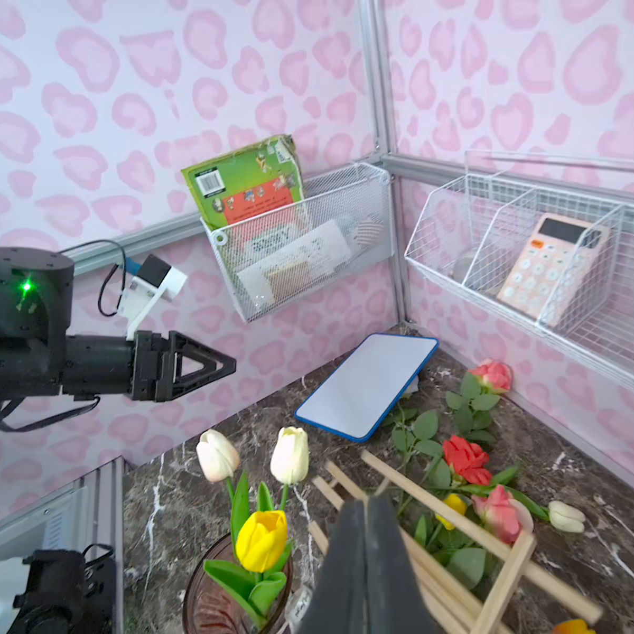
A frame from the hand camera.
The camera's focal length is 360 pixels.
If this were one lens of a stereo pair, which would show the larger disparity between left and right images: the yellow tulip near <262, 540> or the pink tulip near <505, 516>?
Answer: The yellow tulip
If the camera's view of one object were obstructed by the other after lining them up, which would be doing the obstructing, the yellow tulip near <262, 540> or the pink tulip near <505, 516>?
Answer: The yellow tulip
